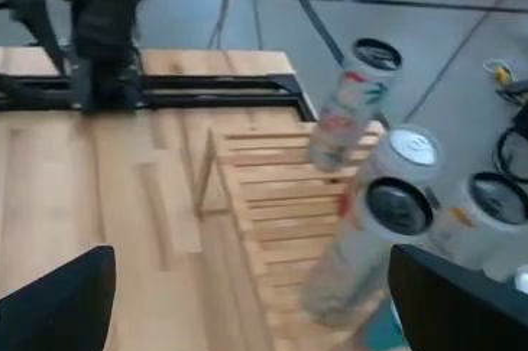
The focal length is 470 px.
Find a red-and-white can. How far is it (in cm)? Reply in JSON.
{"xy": [372, 62], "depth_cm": 47.7}
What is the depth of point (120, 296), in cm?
60.7
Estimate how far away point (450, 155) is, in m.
2.261
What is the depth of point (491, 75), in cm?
282.8
